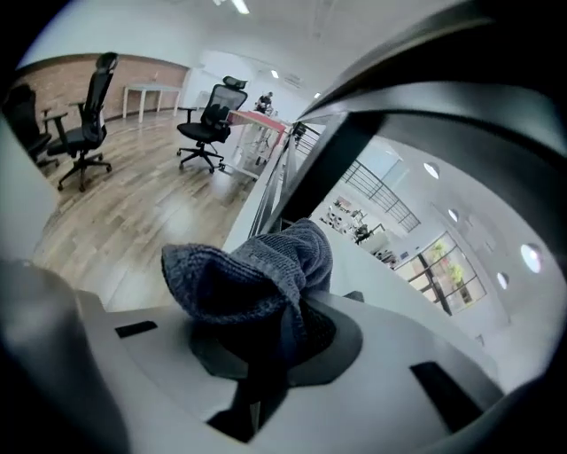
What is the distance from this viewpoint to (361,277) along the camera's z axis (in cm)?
149.5

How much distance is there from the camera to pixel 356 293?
4.461ft

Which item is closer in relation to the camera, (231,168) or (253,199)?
(253,199)

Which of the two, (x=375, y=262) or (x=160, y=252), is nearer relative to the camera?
(x=160, y=252)

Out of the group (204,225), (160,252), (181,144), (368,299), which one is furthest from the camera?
(181,144)

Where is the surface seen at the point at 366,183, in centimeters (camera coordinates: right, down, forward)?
(311.7, -153.3, 444.5)

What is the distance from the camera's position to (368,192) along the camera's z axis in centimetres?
463.2

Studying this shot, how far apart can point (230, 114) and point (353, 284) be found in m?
2.513

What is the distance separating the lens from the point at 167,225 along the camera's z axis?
2.750ft

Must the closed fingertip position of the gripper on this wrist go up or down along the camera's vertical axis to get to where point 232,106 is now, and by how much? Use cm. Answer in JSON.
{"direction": "up", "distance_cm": 146.6}

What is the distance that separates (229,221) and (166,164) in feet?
3.647

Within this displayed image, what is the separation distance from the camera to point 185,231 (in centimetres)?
88.7

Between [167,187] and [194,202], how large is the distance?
342mm

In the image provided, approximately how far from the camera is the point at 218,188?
1.355 meters

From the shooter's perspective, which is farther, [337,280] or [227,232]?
[337,280]

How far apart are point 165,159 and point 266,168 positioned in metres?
1.434

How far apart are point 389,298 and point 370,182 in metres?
4.644

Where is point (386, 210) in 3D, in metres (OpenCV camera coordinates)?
(4.466, -0.618, 4.932)

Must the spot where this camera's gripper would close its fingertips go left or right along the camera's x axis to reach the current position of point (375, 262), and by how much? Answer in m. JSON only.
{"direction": "right", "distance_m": 1.130}

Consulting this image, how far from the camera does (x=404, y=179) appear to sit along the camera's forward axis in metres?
3.891

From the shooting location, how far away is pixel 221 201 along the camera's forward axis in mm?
1252

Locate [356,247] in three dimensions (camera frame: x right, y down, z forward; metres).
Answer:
(1.073, 0.334, 1.803)

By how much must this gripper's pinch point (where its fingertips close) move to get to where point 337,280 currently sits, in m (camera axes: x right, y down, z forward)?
(0.817, 0.782, 1.742)

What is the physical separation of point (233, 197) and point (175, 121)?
2.809 metres

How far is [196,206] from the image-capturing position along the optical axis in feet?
3.533

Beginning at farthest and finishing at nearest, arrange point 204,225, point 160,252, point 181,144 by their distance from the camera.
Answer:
point 181,144 > point 204,225 > point 160,252

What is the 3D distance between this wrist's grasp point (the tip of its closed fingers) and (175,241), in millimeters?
1033
